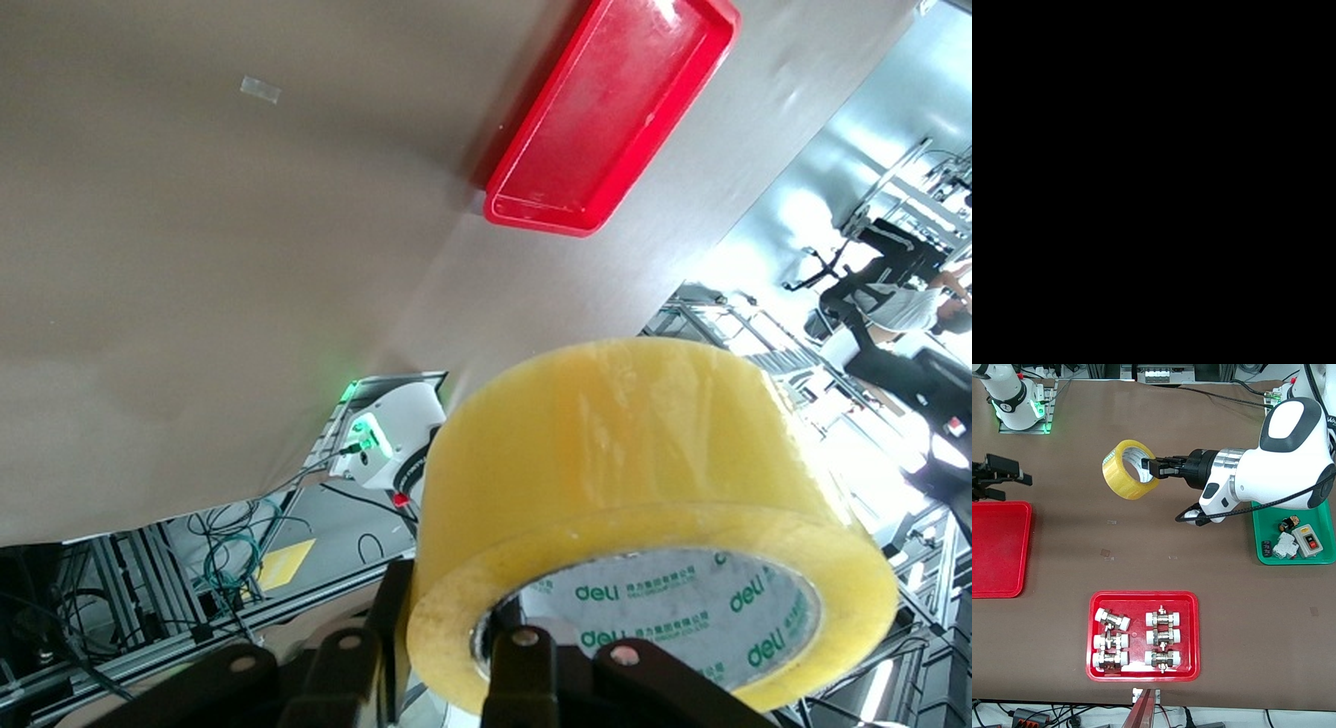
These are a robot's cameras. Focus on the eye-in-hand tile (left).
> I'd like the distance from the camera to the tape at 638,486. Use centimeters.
Roughly 10.6 cm from the viewpoint.
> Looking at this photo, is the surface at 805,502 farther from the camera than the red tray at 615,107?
No
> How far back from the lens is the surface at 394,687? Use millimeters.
I'd say 128 mm.
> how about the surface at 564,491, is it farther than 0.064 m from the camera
Yes
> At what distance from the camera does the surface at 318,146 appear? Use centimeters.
Roughly 54.5 cm from the viewpoint.
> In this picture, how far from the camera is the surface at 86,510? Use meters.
0.731 m, roughly.
